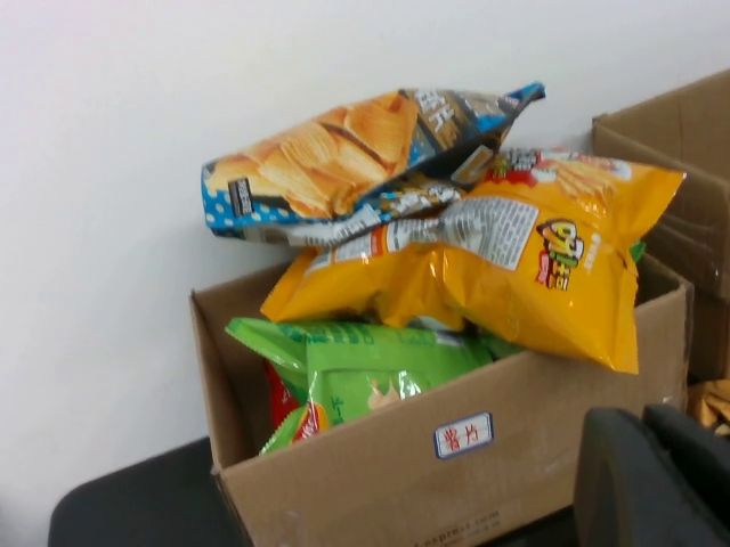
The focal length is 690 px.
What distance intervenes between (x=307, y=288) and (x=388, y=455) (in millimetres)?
113

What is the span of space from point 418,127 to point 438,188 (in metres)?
0.054

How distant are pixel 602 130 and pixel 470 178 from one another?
0.709 ft

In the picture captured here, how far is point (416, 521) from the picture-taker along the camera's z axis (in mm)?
423

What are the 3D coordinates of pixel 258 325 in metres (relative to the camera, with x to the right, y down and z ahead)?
(-0.065, 0.027, 0.439)

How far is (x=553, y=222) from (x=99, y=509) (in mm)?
437

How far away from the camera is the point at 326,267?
428 mm

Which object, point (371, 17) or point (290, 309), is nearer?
point (290, 309)

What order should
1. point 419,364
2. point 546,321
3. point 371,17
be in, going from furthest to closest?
1. point 371,17
2. point 419,364
3. point 546,321

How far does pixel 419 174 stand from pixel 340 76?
128mm

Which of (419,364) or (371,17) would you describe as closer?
(419,364)

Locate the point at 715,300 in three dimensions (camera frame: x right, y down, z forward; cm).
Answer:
(26.4, 1.3, 51.7)

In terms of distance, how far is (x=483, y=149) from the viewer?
1.495 feet

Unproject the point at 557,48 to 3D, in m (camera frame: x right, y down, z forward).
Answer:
(0.164, -0.197, 0.579)

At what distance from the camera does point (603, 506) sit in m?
0.098

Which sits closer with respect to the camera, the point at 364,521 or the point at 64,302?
the point at 364,521

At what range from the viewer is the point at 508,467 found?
429 mm

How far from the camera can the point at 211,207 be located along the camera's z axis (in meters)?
0.430

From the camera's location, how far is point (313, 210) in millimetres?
423

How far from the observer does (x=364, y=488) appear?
395 mm

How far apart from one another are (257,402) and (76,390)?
0.146 meters

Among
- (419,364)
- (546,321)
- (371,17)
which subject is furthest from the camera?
(371,17)

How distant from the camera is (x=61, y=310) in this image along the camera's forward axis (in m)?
0.535
